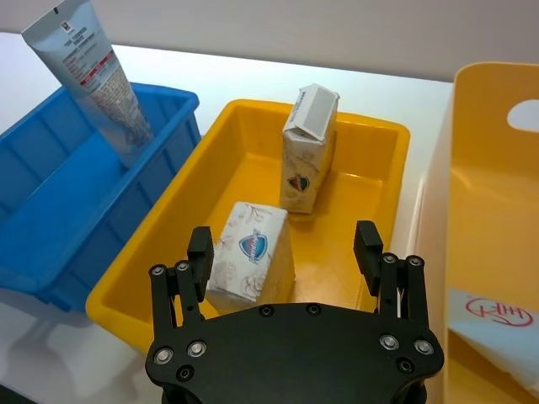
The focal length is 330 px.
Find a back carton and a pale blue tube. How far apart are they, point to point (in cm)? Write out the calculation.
Back carton: at (309, 151), depth: about 25.1 cm
Pale blue tube: at (93, 68), depth: about 25.9 cm
Offset across the image: about 18.2 cm
Depth offset = 25.9 - 25.1 = 0.8 cm
Straight-line distance = sqrt(offset across the image^2 + depth offset^2) = sqrt(18.2^2 + 0.8^2) = 18.2 cm
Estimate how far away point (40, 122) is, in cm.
37.0
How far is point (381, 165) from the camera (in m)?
0.325
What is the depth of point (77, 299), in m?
0.265
